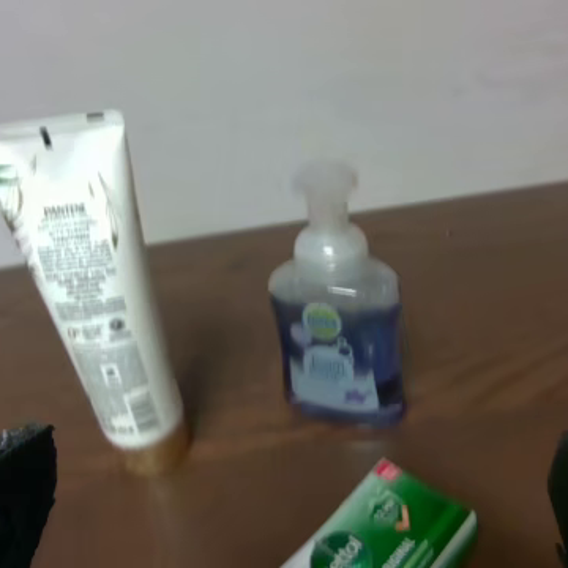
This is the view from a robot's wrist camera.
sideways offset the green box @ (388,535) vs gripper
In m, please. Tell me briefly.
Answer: Estimate: 0.039 meters to the right.
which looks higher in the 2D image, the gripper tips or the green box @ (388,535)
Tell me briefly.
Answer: The gripper tips are higher in the 2D image.
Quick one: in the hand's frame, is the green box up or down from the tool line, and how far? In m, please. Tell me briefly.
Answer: 0.118 meters down in the tool frame.
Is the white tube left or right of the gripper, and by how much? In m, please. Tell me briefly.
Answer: 0.102 meters to the left, more or less.
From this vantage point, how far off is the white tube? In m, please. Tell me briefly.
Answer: Looks like 0.249 meters.
